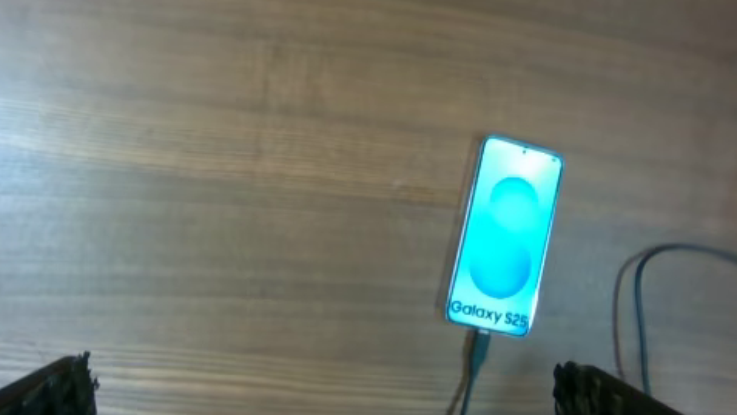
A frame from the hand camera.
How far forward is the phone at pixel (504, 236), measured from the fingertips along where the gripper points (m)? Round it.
Close to 0.27 meters.
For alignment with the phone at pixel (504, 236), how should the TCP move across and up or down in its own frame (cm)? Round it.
Go 13 centimeters right and 12 centimeters down.
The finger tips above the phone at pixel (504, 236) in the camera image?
No.
